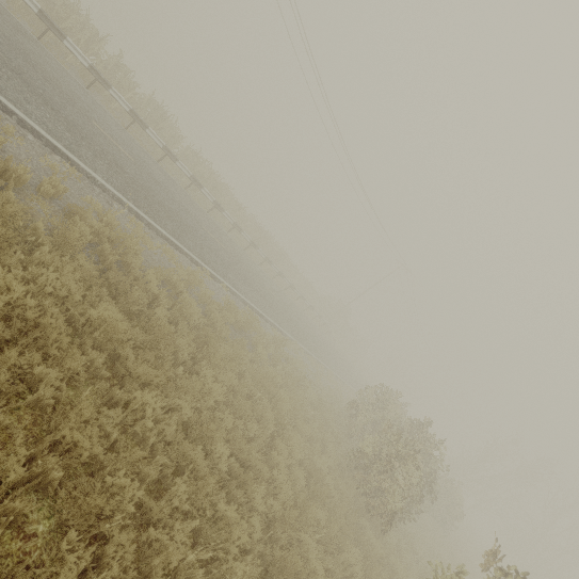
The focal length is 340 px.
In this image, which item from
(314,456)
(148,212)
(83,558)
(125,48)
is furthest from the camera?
(125,48)

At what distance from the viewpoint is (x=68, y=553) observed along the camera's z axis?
10.5 ft

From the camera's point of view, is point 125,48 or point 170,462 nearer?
point 170,462

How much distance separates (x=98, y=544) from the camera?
3.60 meters

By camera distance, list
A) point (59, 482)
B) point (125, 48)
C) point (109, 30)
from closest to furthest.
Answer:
point (59, 482)
point (109, 30)
point (125, 48)

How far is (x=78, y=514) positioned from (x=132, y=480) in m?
1.14

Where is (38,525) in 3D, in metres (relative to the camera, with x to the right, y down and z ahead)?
(-2.55, 2.39, 3.21)

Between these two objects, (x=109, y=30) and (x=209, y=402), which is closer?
(x=209, y=402)

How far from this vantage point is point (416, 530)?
50.7 feet

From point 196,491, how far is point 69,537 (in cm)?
201

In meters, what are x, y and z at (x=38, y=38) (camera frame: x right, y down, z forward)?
(-9.14, -9.08, 12.19)

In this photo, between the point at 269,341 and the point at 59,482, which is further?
the point at 269,341

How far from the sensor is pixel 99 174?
9238mm

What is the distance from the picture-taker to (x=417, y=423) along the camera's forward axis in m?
14.5

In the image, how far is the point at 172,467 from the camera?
16.6 ft

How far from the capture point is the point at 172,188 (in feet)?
50.1

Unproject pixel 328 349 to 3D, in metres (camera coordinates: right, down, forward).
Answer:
(3.14, 4.96, 28.06)

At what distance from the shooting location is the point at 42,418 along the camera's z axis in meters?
3.92

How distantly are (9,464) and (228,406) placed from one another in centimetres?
537

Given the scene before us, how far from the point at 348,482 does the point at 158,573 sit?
815 centimetres

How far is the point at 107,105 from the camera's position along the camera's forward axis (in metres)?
15.2

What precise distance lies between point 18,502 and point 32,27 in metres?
17.2

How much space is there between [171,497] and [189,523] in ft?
1.47
